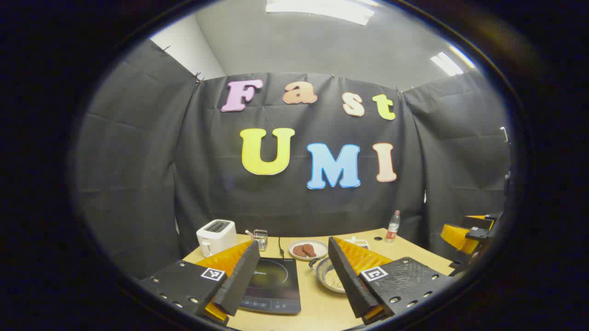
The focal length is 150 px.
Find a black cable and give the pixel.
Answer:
(281,250)

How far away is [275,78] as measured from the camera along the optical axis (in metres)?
0.942

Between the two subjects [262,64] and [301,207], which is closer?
[301,207]

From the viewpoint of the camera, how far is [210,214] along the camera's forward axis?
86.8 cm

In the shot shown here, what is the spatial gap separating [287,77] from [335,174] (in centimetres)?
90.9

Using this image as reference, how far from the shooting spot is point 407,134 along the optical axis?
96.9 cm

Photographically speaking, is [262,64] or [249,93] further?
[262,64]

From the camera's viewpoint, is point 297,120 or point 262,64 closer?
point 297,120

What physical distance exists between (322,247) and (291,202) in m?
0.369

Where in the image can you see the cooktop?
[271, 282]

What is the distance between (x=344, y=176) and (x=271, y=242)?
66.8 cm

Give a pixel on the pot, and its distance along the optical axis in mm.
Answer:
(329, 276), 426 mm

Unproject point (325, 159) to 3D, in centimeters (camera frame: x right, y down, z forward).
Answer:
(19.6, -6.9, 93.2)

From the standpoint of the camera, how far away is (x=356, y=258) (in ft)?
0.308

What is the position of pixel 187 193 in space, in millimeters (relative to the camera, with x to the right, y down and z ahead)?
(-785, 205, 857)

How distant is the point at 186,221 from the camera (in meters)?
0.838

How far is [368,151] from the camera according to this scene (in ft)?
3.125

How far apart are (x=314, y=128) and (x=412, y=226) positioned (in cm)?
131.1

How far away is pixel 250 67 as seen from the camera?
1.759 m

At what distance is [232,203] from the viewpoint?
34.87 inches
